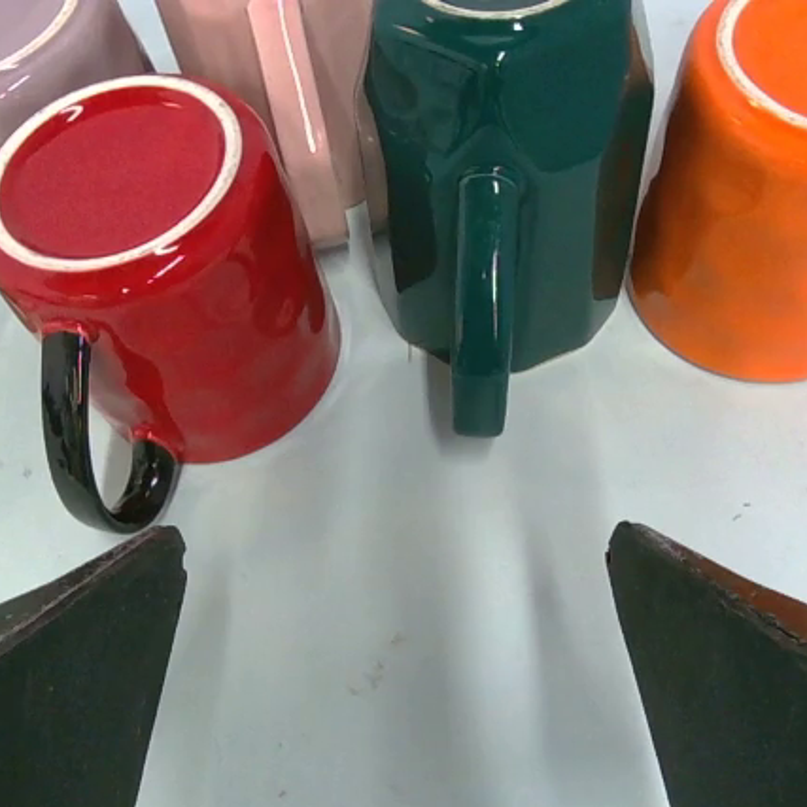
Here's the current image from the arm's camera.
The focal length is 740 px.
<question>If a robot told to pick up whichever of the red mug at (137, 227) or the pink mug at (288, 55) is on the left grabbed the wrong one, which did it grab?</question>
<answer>the pink mug</answer>
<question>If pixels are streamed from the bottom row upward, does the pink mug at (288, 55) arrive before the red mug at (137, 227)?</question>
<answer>no</answer>
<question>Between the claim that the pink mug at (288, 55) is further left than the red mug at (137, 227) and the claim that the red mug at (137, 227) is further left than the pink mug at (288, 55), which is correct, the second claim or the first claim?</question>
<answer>the second claim</answer>
